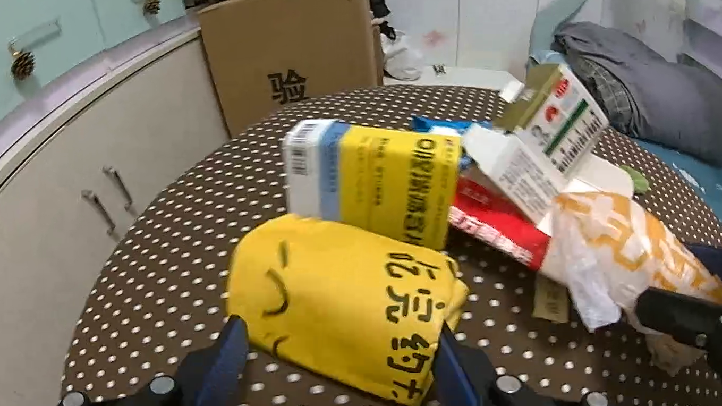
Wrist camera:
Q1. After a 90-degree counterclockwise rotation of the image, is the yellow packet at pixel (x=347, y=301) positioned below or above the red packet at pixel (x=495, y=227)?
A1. below

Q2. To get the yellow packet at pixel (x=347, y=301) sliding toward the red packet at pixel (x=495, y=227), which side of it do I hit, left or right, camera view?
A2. left

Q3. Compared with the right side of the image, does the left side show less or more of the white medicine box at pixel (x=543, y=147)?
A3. less

